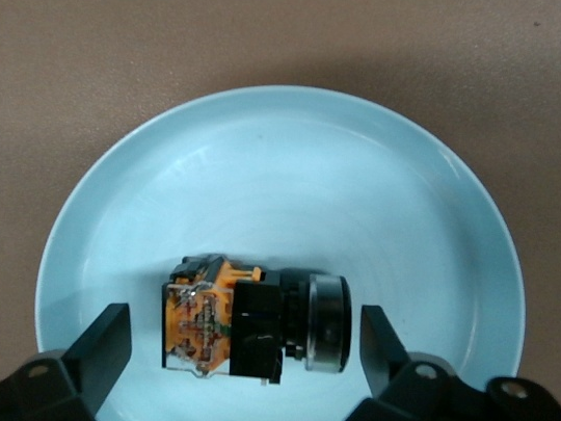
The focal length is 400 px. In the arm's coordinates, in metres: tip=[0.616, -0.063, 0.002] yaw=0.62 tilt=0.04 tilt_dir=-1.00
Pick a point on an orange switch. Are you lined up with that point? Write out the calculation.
Orange switch: at (216, 321)
Where the gripper would land: (245, 328)
Gap right in the image ≈ -0.008 m
Gap up in the image ≈ 0.015 m
Image right, in the arm's axes = (cos(yaw), sin(yaw)) = (cos(0.62), sin(0.62)) = (0.814, 0.581)
Image up, in the arm's axes = (-sin(yaw), cos(yaw)) = (-0.581, 0.814)
Move = gap right * image right + gap up * image up = -0.008 * (0.814, 0.581) + 0.015 * (-0.581, 0.814) = (-0.015, 0.008) m
Target = tip + move = (0.616, -0.063) + (-0.015, 0.008) = (0.601, -0.055) m
Distance to move = sqrt((-0.015)^2 + 0.008^2) = 0.017 m
Lined up (within 0.02 m)? 0.017 < 0.02, so yes
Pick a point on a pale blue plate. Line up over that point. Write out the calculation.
Pale blue plate: at (277, 173)
Where the gripper would land: (245, 328)
Gap right in the image ≈ 0.015 m
Gap up in the image ≈ 0.063 m
Image right, in the arm's axes = (cos(yaw), sin(yaw)) = (cos(0.62), sin(0.62)) = (0.814, 0.581)
Image up, in the arm's axes = (-sin(yaw), cos(yaw)) = (-0.581, 0.814)
Move = gap right * image right + gap up * image up = 0.015 * (0.814, 0.581) + 0.063 * (-0.581, 0.814) = (-0.024, 0.060) m
Target = tip + move = (0.616, -0.063) + (-0.024, 0.060) = (0.592, -0.003) m
Distance to move = sqrt((-0.024)^2 + 0.060^2) = 0.065 m
Already lined up (within 0.02 m)? 0.065 >= 0.02, so no
